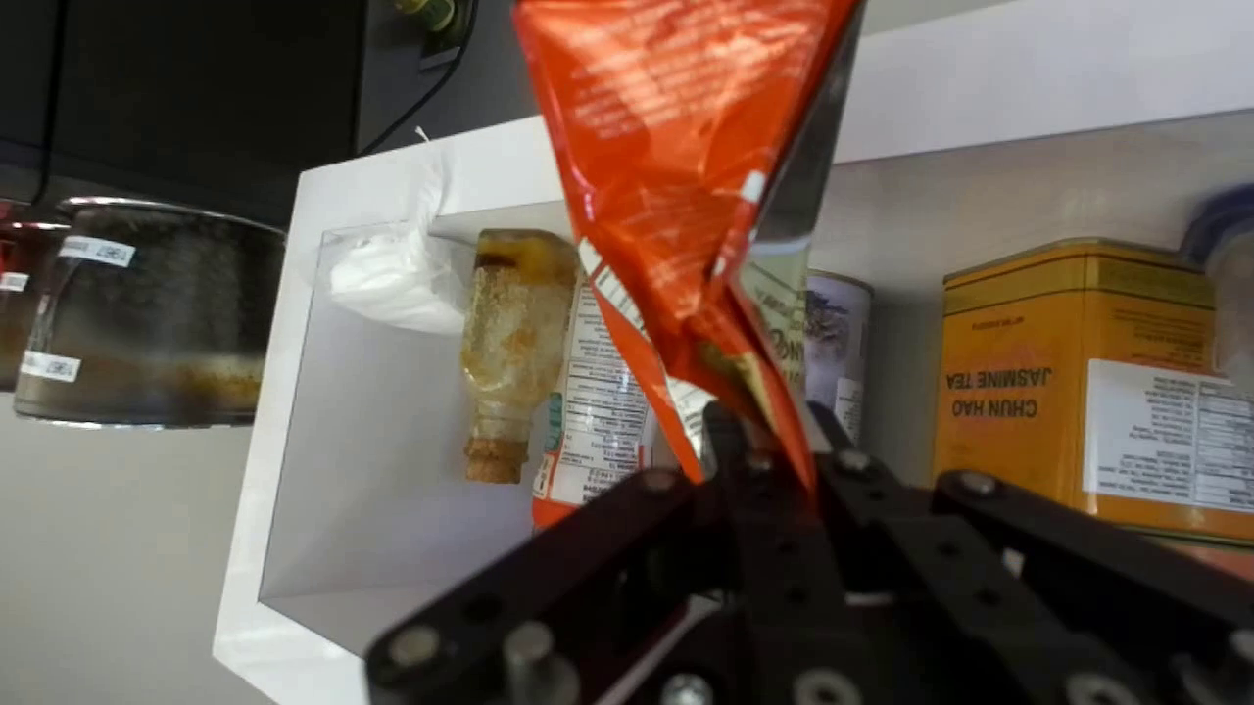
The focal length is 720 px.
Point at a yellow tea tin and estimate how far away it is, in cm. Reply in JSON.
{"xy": [1010, 392], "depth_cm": 26.8}
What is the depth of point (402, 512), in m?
0.437
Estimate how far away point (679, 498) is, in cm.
11.7
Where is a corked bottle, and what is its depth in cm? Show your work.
Location: (518, 332)
Edges: (461, 349), (562, 363)
Size in pixels = sqrt((562 - 461)**2 + (363 - 349)**2) = 102 px
Physical size ~ 4.8 cm
Depth = focal length * physical size / size in pixels = 720 * 4.8 / 102 = 33.9 cm
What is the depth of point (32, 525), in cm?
78.0
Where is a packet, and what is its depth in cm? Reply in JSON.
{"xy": [676, 127], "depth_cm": 12.7}
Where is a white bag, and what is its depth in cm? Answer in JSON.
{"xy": [392, 285], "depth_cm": 35.8}
